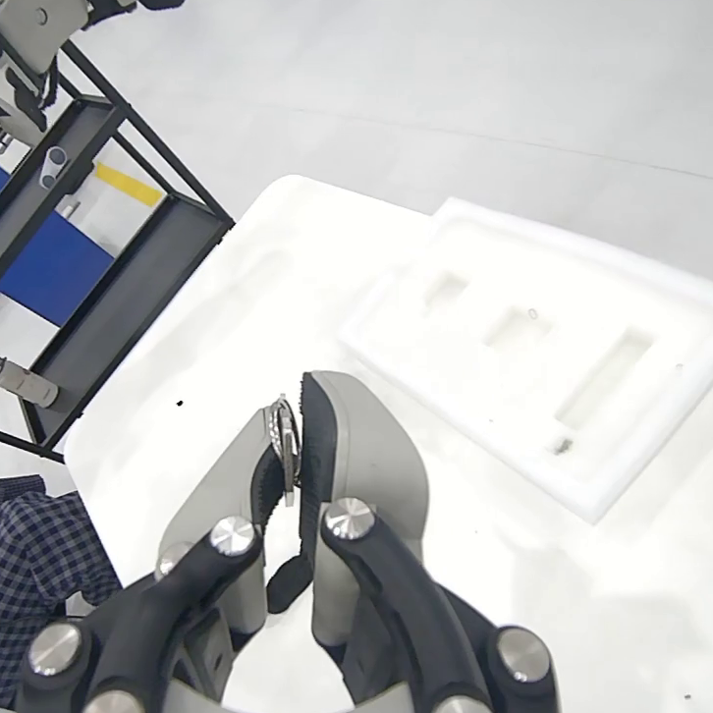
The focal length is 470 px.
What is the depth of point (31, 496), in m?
0.802
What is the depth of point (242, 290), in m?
0.706
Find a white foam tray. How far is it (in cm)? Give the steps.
Pixel: (568, 351)
Edge pixels: (470, 437), (608, 245)
Span in pixels = √((608 − 470)² + (437 − 245)²) = 236 px
Actual span ≈ 21.0 cm
Distance from the camera = focal length × actual span / span in pixels = 470 × 21.0 / 236 = 41.8 cm
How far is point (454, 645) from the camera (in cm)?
6.6
